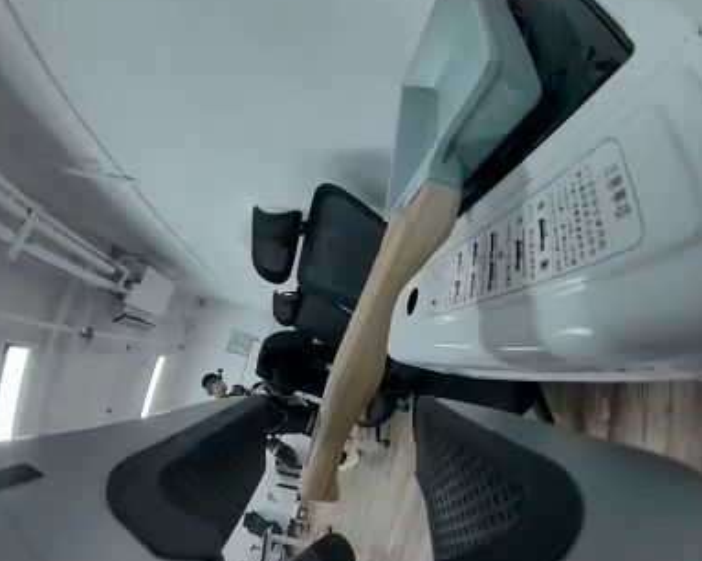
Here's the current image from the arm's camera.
Of the spot at (426, 87) and the spot at (534, 248), the shallower in depth is the spot at (534, 248).
Looking through the camera, the spot at (252, 57) is about 0.570 meters away.
From where the picture was taken, the spot at (292, 516) is about 4.099 meters away.
The actual distance between the spot at (292, 516) and the spot at (281, 318) is close to 4.625 meters.
Looking through the camera, the spot at (129, 153) is about 1.073 meters away.
The photo places the spot at (178, 202) at a depth of 1.513 meters.
The spot at (281, 318) has a depth from the camera of 1.836 meters.
